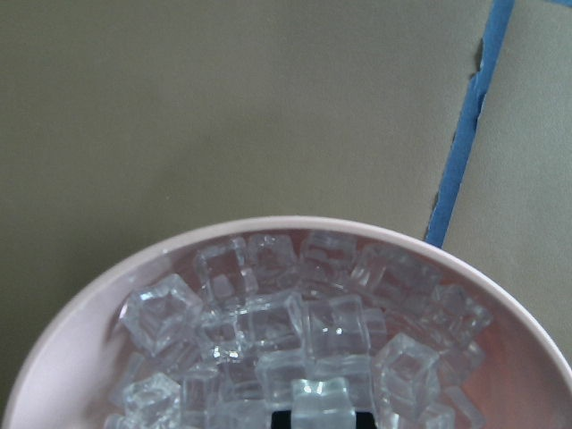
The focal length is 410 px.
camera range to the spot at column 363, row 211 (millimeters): 223
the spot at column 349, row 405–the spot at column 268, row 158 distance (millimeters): 125
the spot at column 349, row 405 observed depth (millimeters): 146
